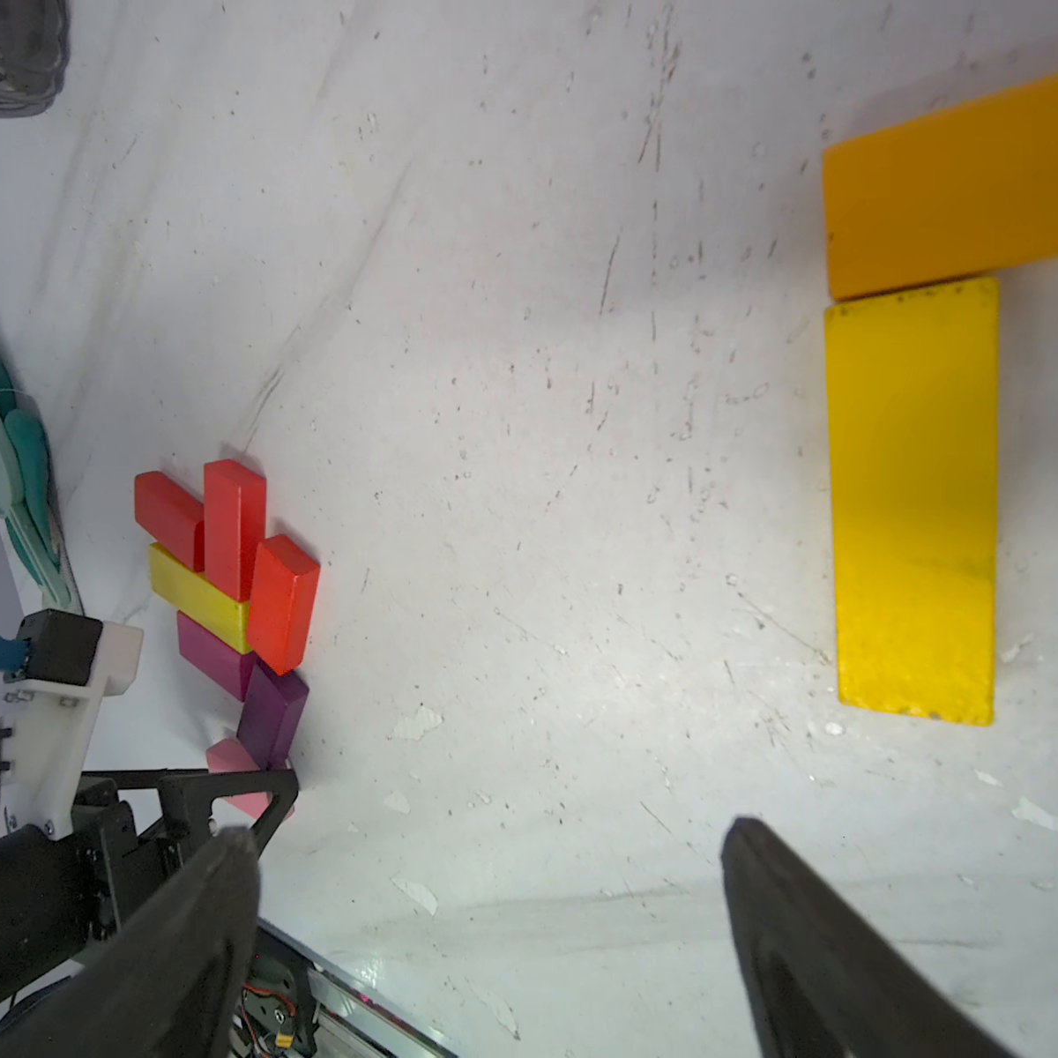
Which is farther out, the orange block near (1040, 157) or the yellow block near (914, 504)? the yellow block
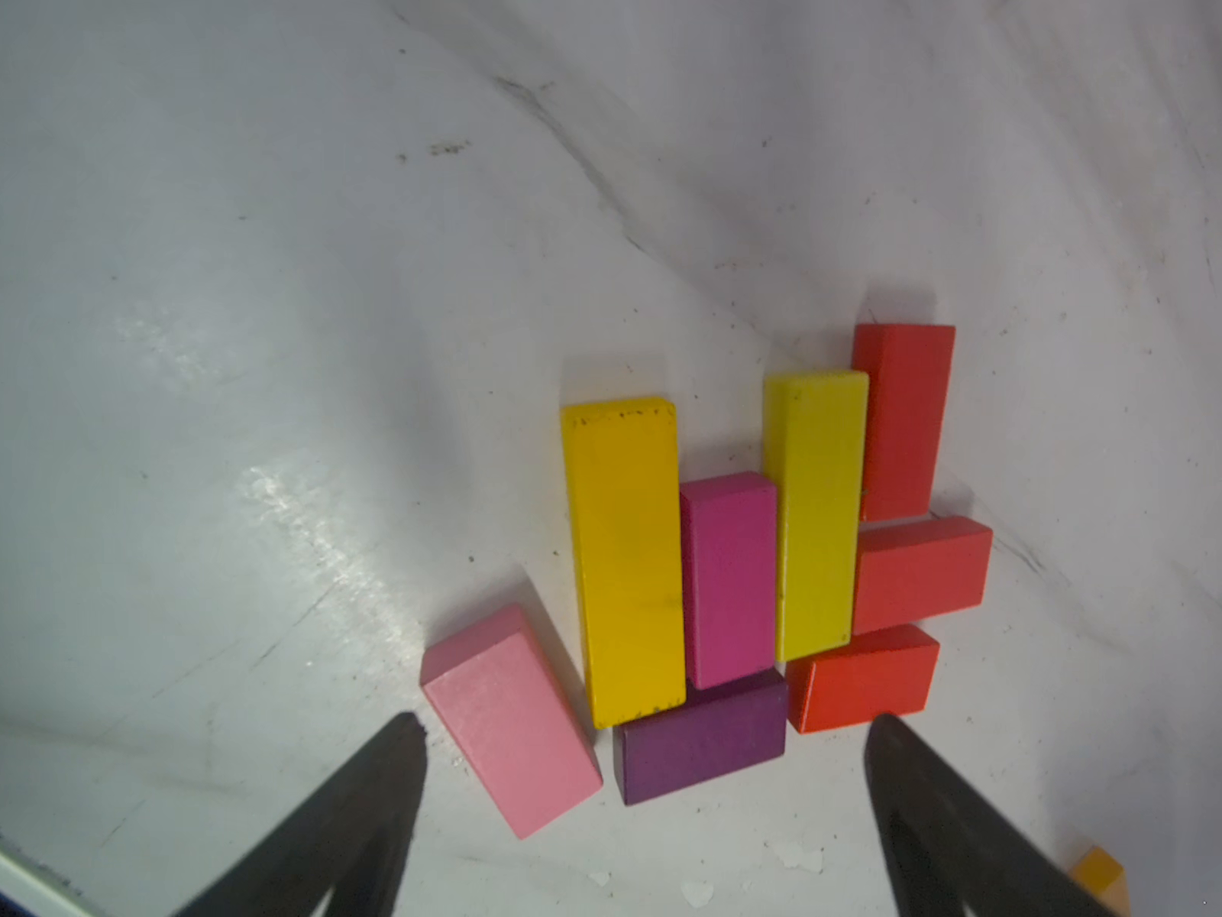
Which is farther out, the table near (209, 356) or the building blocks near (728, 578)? the building blocks
